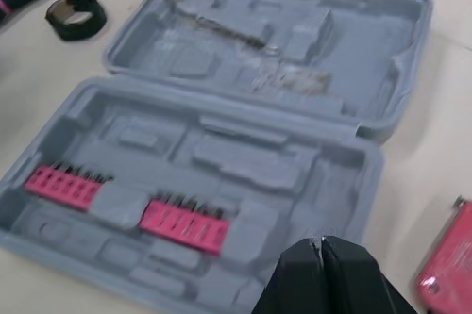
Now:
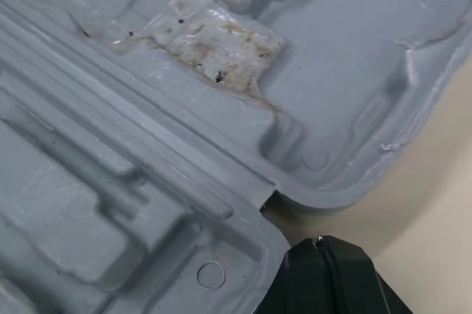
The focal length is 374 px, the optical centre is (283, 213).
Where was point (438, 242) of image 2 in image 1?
[420, 152]
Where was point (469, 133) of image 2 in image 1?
[422, 98]
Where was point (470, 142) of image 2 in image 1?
[424, 103]
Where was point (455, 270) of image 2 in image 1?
[432, 162]
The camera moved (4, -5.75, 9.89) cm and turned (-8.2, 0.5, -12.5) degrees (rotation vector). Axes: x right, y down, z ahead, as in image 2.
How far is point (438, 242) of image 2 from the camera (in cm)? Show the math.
Match in image 1: (420, 152)
Lens distortion: small
Without the rotation = (420, 152) rotated by (8.2, -0.5, 12.5) degrees = (436, 128)
Shift in y = 128 − 242 = -114 px
Pixels from centre = 128 − 213 = -85 px
Depth = (focal length × move down − pixels from centre × move ahead) ÷ shift = (374 × (-5.75) − (-85) × 9.89) ÷ (-114) = (-2150.5 − (-840.65)) ÷ (-114) = -1309.85 ÷ (-114) = 11.5 cm
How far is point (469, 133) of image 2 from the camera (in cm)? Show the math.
Match in image 1: (422, 98)
Lens distortion: small
Without the rotation = (422, 98) rotated by (8.2, -0.5, 12.5) degrees = (454, 72)
Shift in y = 72 − 133 = -61 px
Pixels from centre = 72 − 213 = -141 px
Depth = (focal length × move down − pixels from centre × move ahead) ÷ shift = (374 × (-5.75) − (-141) × 9.89) ÷ (-61) = (-2150.5 − (-1394.49)) ÷ (-61) = -756.01 ÷ (-61) = 12.4 cm
